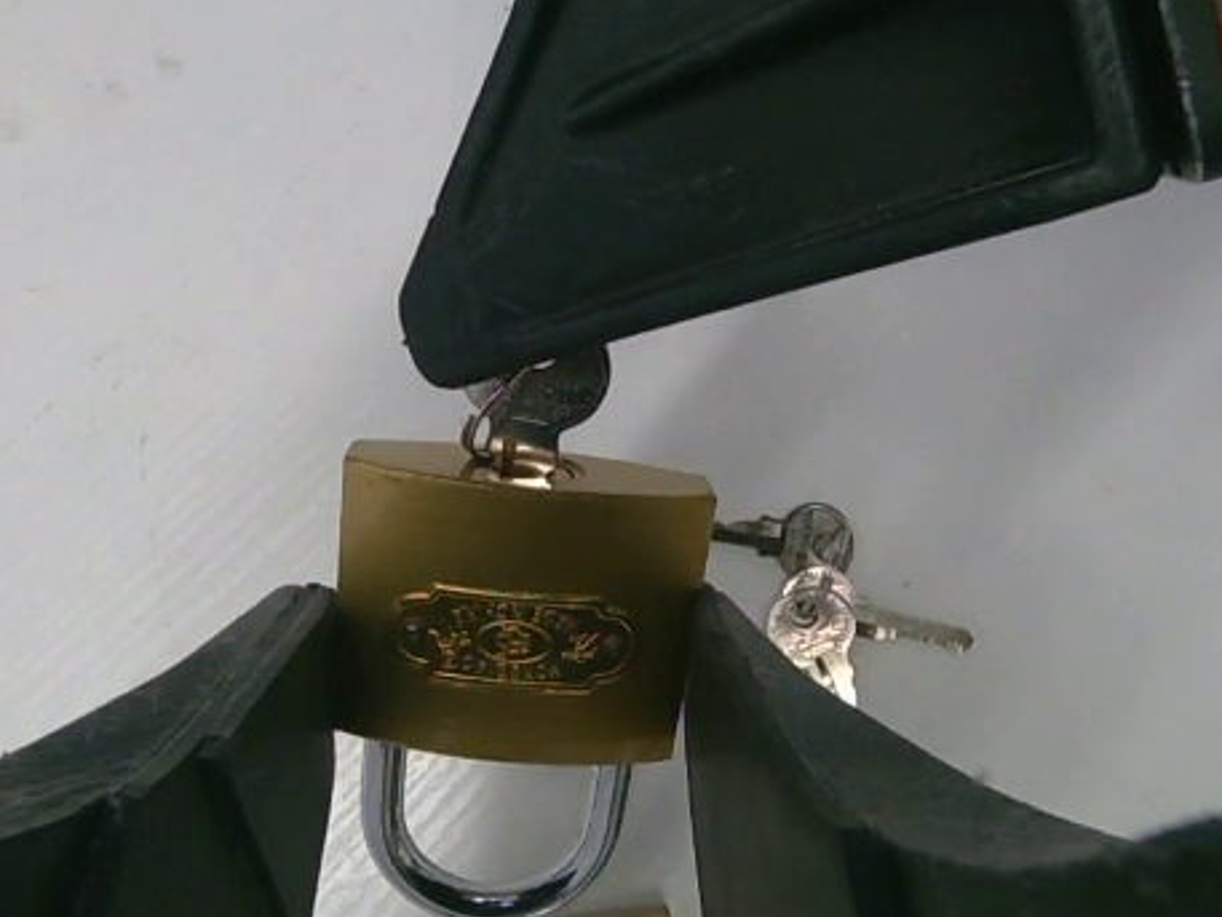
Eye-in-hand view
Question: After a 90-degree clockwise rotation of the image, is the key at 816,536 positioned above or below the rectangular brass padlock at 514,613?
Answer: below

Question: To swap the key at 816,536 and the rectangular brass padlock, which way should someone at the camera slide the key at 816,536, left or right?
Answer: left

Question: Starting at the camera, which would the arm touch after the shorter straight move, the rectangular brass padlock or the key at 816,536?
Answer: the rectangular brass padlock

